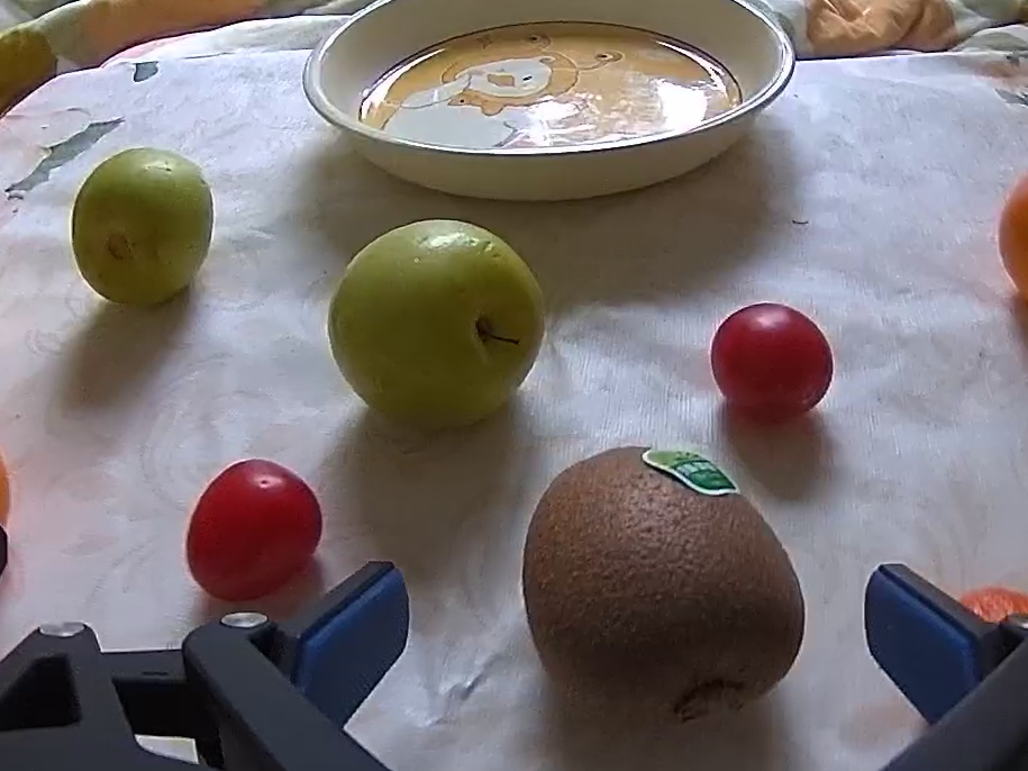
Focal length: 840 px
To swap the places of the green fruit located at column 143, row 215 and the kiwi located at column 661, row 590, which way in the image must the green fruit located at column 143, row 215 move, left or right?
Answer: right
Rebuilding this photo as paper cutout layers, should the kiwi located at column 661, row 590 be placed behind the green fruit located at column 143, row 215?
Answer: no
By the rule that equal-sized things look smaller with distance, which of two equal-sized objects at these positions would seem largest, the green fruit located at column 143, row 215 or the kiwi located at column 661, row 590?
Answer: the kiwi
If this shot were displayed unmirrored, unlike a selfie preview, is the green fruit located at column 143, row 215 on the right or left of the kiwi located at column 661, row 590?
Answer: left
